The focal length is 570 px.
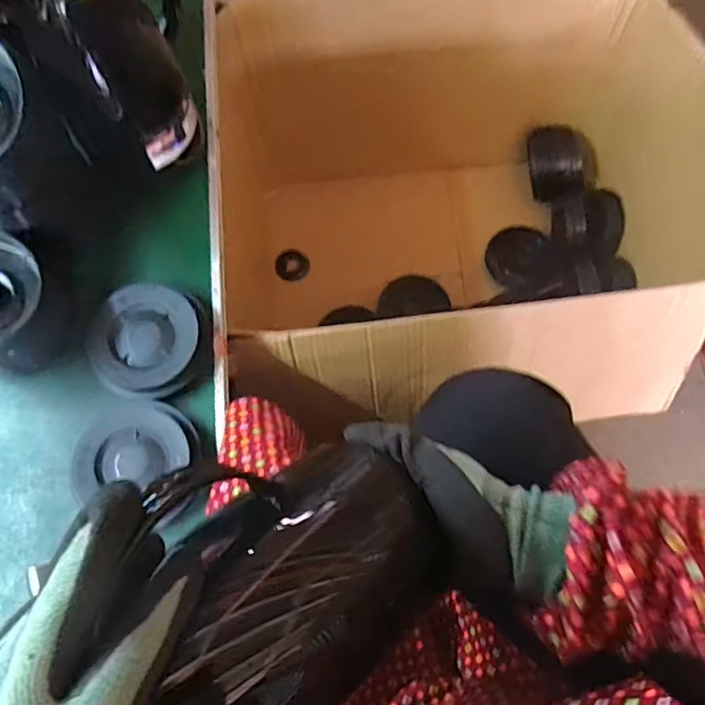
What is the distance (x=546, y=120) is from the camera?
3.329 ft

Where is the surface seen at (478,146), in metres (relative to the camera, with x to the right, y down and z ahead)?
(0.230, -0.364, 1.068)

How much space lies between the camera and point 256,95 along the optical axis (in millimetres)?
937

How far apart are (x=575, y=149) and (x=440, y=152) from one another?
23.6cm

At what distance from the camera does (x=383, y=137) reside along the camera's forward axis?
1069mm

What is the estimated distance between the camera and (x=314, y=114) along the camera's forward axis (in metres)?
1.007

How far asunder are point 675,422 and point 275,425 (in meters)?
1.248

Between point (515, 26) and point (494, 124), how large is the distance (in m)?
0.153

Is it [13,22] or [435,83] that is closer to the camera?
[13,22]

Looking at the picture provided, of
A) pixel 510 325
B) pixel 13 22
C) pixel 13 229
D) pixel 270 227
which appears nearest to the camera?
pixel 13 22

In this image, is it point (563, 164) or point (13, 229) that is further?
point (563, 164)

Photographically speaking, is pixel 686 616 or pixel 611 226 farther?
pixel 611 226

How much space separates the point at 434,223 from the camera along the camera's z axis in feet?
3.589

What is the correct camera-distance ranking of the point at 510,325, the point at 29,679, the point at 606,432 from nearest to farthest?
the point at 29,679, the point at 510,325, the point at 606,432

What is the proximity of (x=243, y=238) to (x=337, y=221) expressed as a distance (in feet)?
0.582

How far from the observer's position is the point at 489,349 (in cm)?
67.0

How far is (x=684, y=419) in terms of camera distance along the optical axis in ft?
4.501

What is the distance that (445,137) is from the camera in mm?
1066

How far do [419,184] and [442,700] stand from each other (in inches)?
35.94

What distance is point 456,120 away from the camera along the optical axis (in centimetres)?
104.5

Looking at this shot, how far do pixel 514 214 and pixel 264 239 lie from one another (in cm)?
45.4

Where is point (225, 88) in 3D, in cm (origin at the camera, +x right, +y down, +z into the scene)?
(-18.5, -38.3, 90.4)

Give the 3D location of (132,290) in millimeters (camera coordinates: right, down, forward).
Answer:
(-218, -58, 587)
